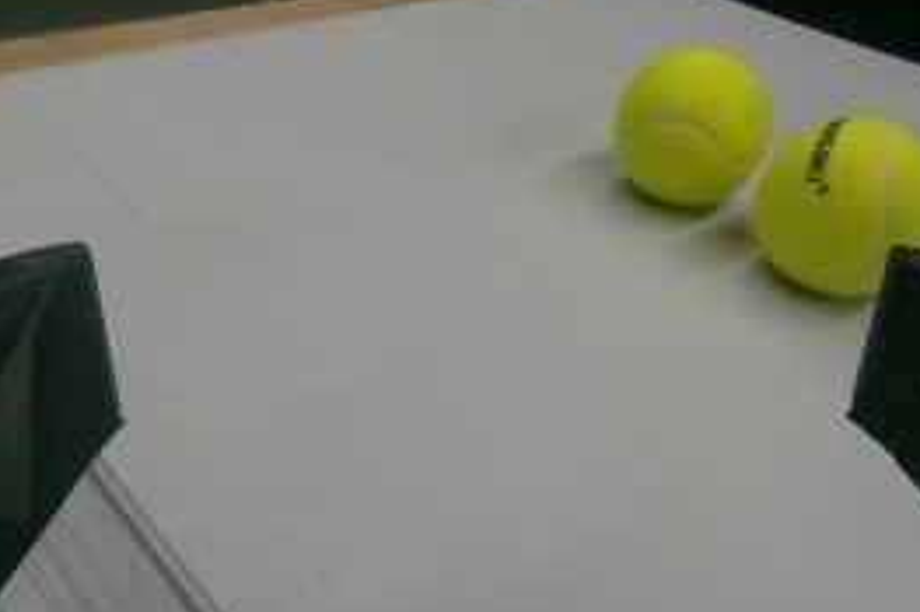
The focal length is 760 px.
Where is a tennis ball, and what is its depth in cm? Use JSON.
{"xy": [694, 117], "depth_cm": 29.7}
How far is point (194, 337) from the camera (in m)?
0.241
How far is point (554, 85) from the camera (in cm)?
43.8
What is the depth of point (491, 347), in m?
0.251
